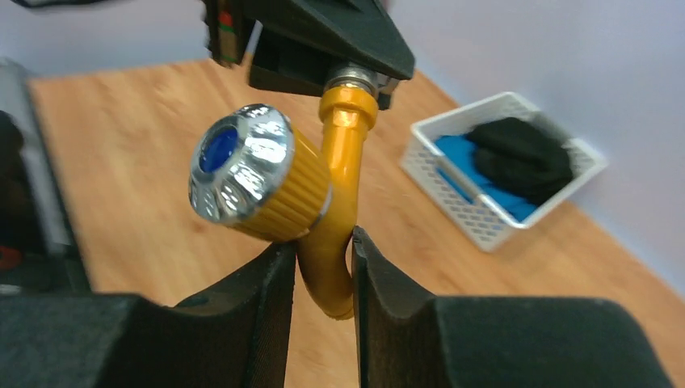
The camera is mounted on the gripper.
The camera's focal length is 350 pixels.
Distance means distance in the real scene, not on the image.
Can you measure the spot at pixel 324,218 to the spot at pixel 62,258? 36.7 cm or so.
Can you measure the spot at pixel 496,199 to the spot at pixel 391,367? 53.0 cm or so.
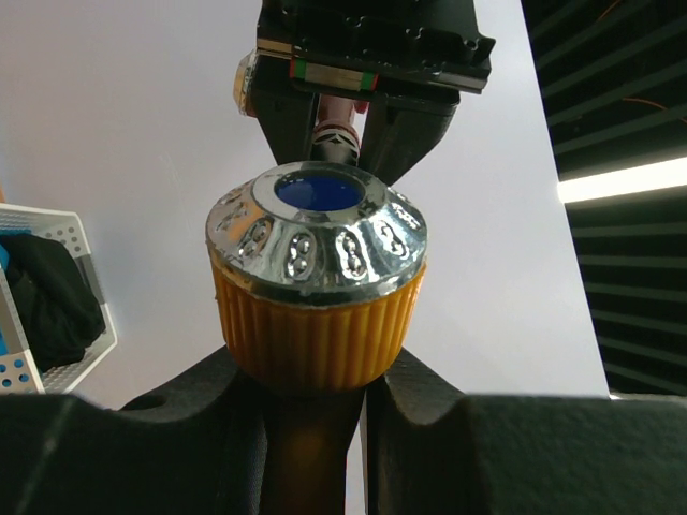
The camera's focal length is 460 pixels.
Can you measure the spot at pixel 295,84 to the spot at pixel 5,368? 43.9 cm or so.
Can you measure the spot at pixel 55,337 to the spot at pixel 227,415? 57.0 cm or so.
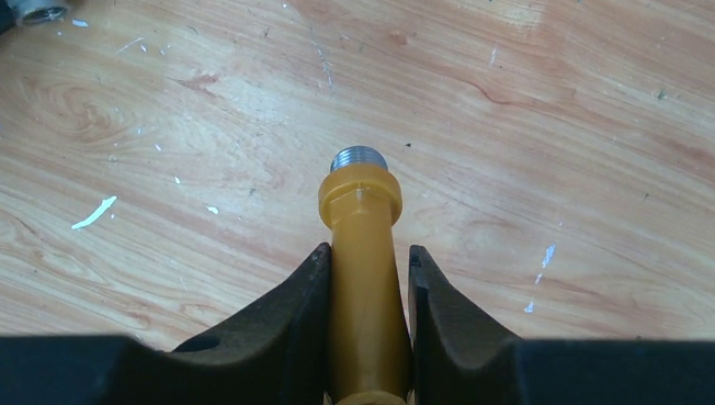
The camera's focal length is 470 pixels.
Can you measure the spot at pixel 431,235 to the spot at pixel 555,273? 7.3 cm or so.
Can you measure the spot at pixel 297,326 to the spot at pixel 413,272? 4.1 cm or so.
